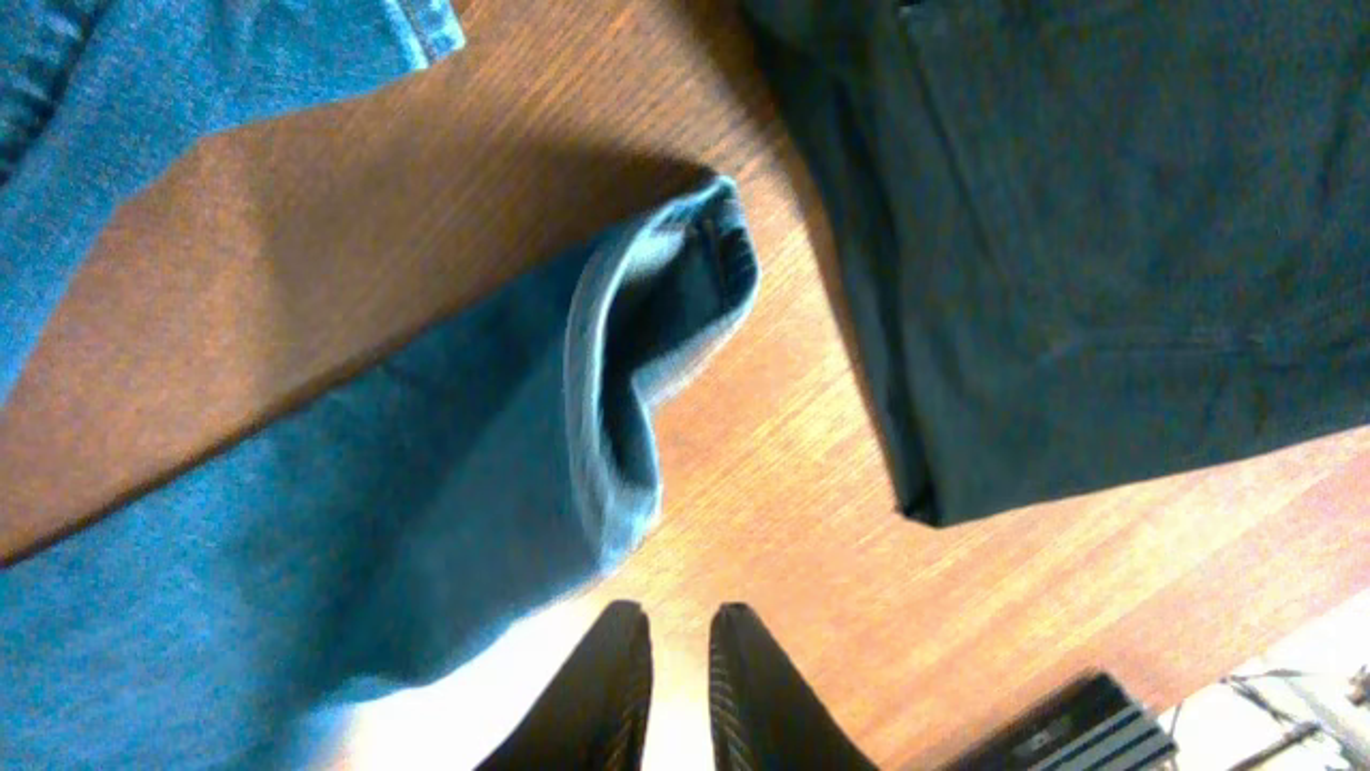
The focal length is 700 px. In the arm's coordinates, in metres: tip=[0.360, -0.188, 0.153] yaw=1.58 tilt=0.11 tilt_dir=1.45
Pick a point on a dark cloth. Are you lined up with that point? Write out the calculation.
Dark cloth: pixel (1049, 238)
Going straight down, the gripper lands at: (635, 317)
Gap right in the picture ≈ 0.113 m
Gap up in the picture ≈ 0.027 m
Picture right, in the arm's axes = (cos(yaw), sin(yaw)) = (cos(1.58), sin(1.58)) = (-0.009, 1.000)
Picture up, in the arm's axes = (-sin(yaw), cos(yaw)) = (-1.000, -0.009)
Move = gap right × picture right + gap up × picture up = 0.113 × (-0.009, 1.000) + 0.027 × (-1.000, -0.009) = (-0.028, 0.113) m
New position = tip + move = (0.360, -0.188) + (-0.028, 0.113) = (0.332, -0.075) m
Distance to move = √((-0.028)² + 0.113²) = 0.116 m
Lined up (within 0.02 m)? 0.116 ≥ 0.02, so no
